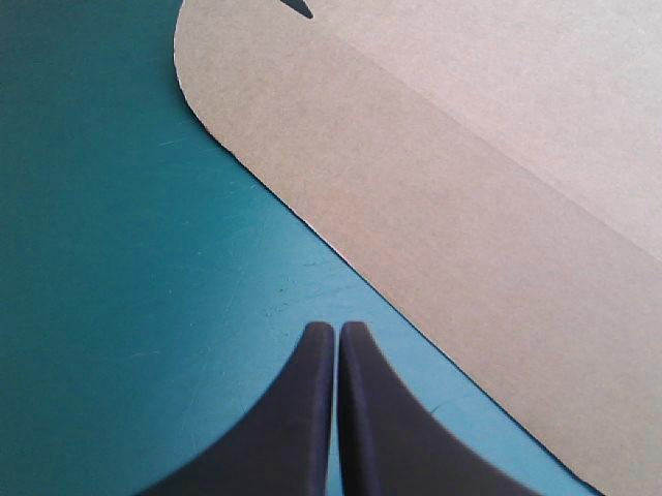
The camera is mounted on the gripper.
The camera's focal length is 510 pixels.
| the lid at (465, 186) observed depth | 31 centimetres |
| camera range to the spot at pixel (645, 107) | 35 centimetres |
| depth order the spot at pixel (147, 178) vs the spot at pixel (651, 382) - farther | the spot at pixel (147, 178) |
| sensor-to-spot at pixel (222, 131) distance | 33 centimetres |
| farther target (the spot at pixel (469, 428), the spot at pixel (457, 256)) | the spot at pixel (457, 256) |
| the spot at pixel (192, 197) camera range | 30 centimetres |
